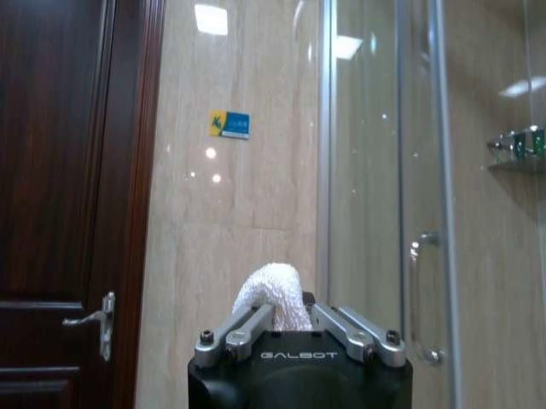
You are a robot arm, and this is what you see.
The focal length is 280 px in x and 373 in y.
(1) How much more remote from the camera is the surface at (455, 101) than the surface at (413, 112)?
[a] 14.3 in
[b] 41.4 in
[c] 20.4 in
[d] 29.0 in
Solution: c
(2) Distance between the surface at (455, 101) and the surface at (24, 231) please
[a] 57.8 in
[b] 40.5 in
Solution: a
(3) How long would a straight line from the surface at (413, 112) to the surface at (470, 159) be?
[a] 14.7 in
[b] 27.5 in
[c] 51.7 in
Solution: b
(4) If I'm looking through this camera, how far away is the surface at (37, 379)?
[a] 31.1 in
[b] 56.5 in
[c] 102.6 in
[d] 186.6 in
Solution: a
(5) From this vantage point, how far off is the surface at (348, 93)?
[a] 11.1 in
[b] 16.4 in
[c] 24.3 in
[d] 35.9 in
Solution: d
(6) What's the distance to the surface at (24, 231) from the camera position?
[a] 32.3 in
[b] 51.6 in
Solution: a
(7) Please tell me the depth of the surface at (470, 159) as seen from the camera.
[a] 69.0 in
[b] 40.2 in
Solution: b
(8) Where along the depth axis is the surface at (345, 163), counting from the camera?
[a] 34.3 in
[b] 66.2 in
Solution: a
